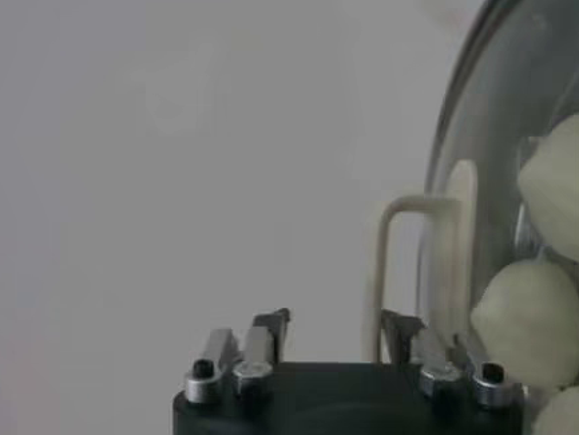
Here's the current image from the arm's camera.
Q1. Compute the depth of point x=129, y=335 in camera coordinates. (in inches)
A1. 20.2 in.

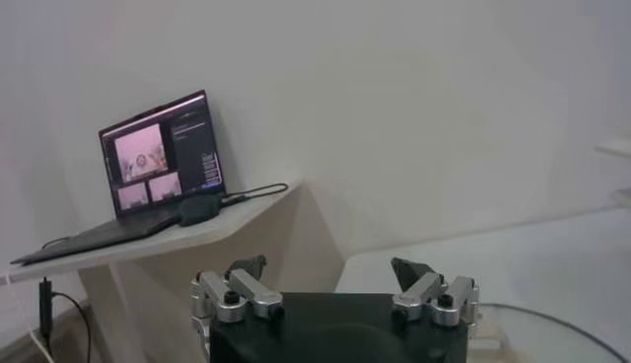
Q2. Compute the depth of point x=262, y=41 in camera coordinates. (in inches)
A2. 28.0 in.

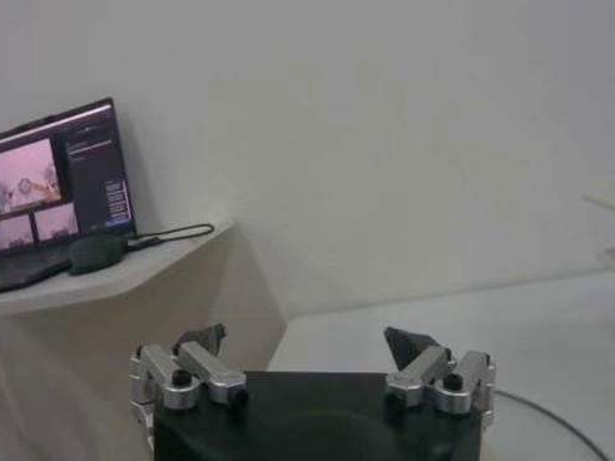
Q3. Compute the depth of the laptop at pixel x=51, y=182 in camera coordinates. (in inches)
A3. 29.8 in.

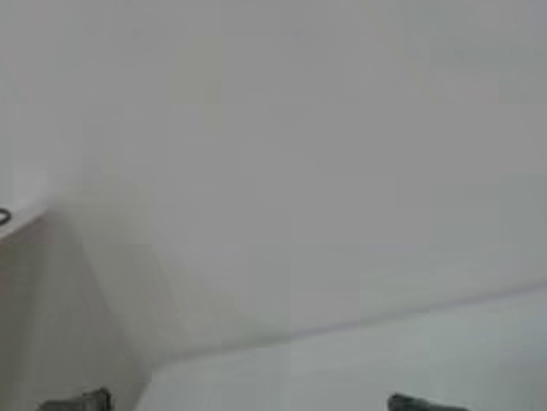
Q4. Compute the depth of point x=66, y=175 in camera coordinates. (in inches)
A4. 28.6 in.

